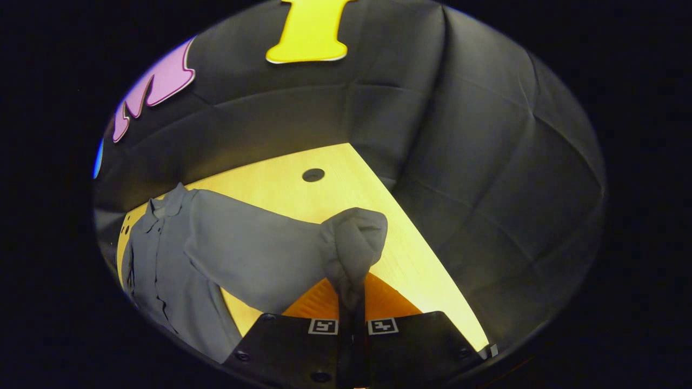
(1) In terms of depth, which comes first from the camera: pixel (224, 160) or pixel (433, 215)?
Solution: pixel (224, 160)
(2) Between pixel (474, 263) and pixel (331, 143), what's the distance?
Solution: roughly 61.7 cm
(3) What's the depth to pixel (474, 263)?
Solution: roughly 40.1 cm
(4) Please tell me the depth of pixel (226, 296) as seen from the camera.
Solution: roughly 17.5 cm
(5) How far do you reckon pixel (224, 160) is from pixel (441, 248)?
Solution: roughly 72.7 cm
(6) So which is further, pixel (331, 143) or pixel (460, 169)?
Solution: pixel (331, 143)
